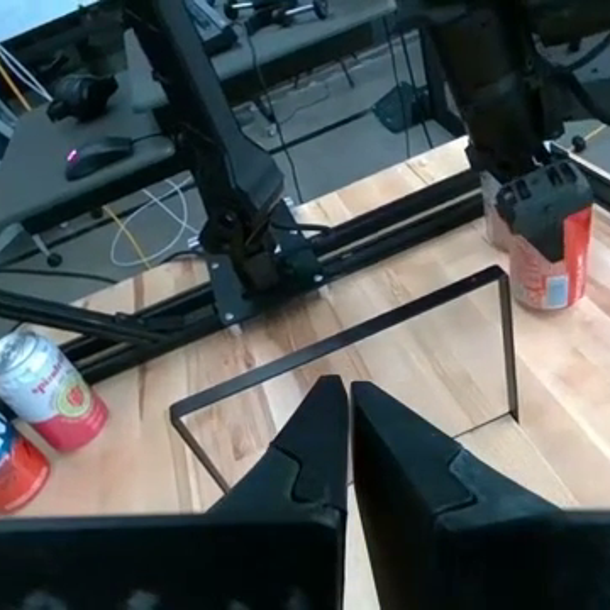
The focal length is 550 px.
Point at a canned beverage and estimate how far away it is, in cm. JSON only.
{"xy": [34, 378], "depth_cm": 49.1}
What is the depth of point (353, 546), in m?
0.358
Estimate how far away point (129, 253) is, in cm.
259.0
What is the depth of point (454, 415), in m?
0.446
